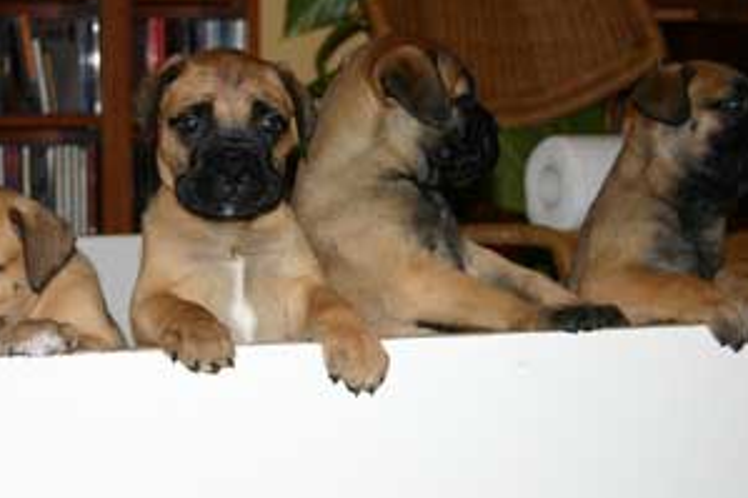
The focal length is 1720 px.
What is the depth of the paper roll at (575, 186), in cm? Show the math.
Edges: (524, 166), (611, 166)
Real size ~ 15.9 cm
Size in pixels = 611 - 524 = 87 px
Depth = focal length * real size / size in pixels = 1720 * 15.9 / 87 = 314.3 cm
